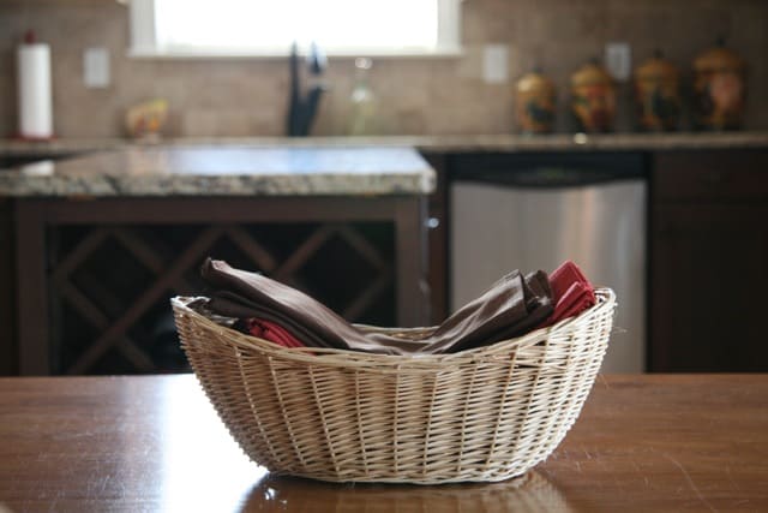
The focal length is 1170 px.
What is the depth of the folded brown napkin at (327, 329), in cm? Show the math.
Endpoints: (207, 298), (553, 311)
True size ≈ 24.2 cm
Apparent size = sqrt((553 - 207)^2 + (311 - 298)^2) = 346 px
Distance = focal length * true size / apparent size = 1170 * 24.2 / 346 = 81.8 cm
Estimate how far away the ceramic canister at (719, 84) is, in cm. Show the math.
Endpoints: (718, 39), (718, 130)
True size ≈ 34.5 cm
Apparent size = 130 - 39 = 91 px
Distance = focal length * true size / apparent size = 1170 * 34.5 / 91 = 443.6 cm
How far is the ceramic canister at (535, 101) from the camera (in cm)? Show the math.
Endpoints: (535, 68), (535, 134)
True size ≈ 25.5 cm
Apparent size = 134 - 68 = 66 px
Distance = focal length * true size / apparent size = 1170 * 25.5 / 66 = 452.0 cm
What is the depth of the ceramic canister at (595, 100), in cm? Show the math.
Endpoints: (592, 58), (595, 132)
True size ≈ 28.3 cm
Apparent size = sqrt((595 - 592)^2 + (132 - 58)^2) = 74 px
Distance = focal length * true size / apparent size = 1170 * 28.3 / 74 = 447.4 cm
